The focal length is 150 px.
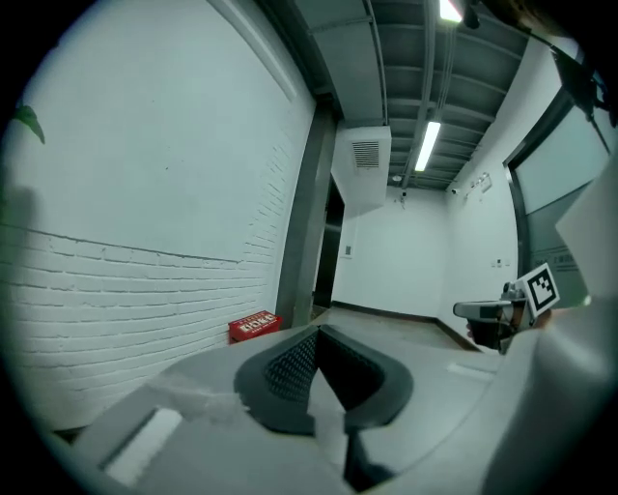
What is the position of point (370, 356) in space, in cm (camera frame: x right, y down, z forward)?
(2.9, 5.2, 5.8)

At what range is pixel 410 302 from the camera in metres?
2.784

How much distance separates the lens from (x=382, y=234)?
311.5 centimetres

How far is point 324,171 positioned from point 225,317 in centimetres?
170.5

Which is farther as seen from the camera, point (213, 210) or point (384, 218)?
point (384, 218)

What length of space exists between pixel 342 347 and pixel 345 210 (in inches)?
141.11

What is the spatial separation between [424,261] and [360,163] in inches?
99.08

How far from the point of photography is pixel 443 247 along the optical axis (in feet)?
8.736

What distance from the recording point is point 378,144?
1578mm

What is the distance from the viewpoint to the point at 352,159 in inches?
77.88

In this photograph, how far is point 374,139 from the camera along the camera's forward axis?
1520 mm

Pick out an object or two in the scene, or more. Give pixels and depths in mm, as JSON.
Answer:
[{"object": "red box", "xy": [255, 325], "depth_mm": 993}]

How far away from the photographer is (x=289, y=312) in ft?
4.174

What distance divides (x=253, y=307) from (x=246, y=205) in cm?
82.5

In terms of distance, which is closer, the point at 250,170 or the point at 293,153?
the point at 250,170

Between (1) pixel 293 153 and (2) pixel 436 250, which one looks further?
(2) pixel 436 250

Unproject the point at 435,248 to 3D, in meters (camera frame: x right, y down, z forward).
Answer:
(2.843, 0.017, 2.729)

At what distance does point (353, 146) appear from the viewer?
173.2 centimetres
